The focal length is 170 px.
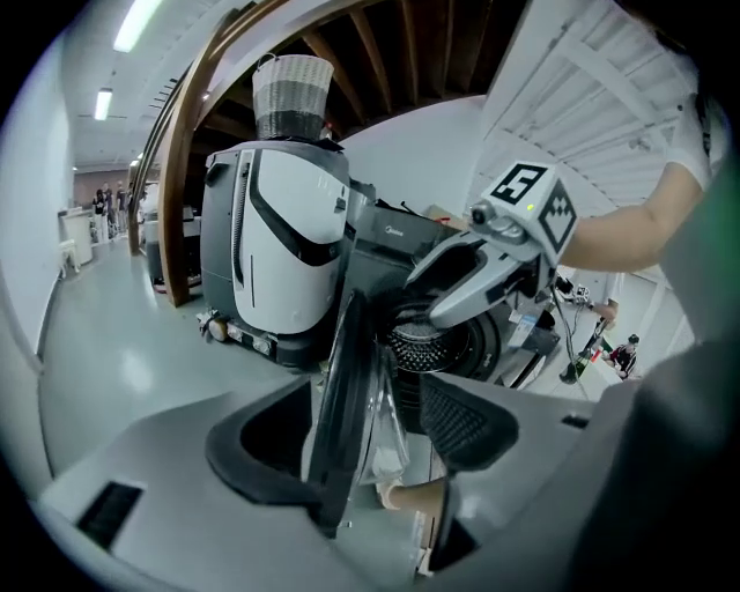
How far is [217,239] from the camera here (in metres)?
0.635

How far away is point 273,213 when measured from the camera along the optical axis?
58.8 centimetres

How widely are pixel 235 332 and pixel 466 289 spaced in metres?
1.126

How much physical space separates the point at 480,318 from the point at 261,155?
37.15 inches

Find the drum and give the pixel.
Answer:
(430, 345)

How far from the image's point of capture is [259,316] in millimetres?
733

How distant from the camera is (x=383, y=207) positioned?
0.433 metres

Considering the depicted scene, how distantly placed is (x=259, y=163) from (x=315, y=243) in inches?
15.56

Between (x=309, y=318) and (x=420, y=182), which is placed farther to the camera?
(x=420, y=182)

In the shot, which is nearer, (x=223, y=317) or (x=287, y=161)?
(x=287, y=161)

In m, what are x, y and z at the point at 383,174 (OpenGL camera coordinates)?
(0.169, 1.244, -1.622)

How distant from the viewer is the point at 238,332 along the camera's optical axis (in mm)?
846

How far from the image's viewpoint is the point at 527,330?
41.1cm

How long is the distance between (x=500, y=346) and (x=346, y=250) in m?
0.940

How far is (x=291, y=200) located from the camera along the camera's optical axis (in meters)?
0.589

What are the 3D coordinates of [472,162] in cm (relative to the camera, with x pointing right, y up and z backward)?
(111.1, 137.5, -142.4)

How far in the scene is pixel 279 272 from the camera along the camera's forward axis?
66.7cm

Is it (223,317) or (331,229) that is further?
(223,317)
